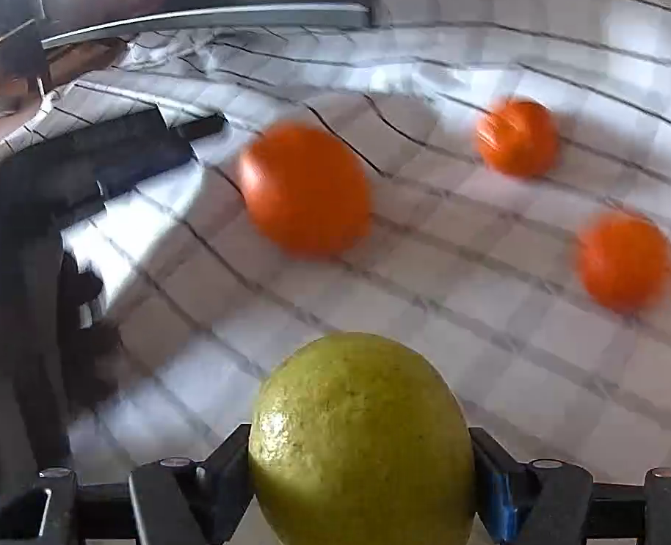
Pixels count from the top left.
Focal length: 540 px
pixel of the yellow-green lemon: [363, 460]
